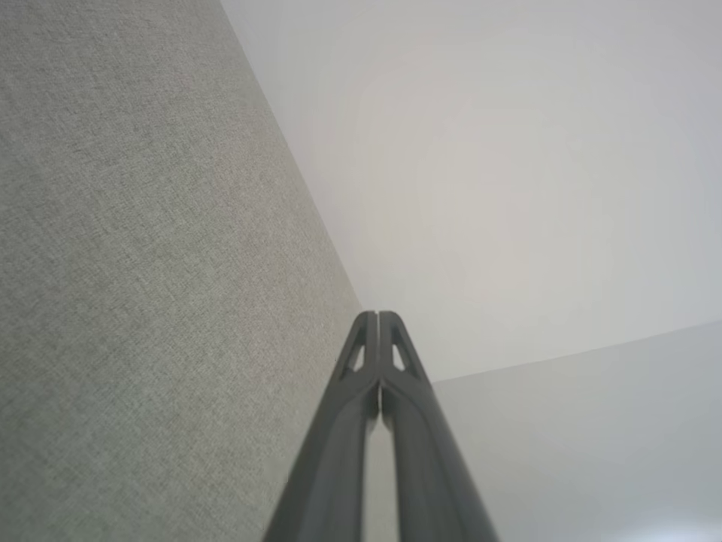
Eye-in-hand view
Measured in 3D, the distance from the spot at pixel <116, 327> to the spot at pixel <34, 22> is 15 cm.
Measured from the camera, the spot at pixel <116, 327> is 18 cm away.
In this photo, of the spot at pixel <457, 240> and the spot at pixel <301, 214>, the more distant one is the spot at pixel <457, 240>.
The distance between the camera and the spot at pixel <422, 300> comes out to 75 cm.
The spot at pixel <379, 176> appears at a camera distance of 63 cm.
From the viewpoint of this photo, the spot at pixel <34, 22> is 17 cm away.
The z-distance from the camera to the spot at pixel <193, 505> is 19 cm.
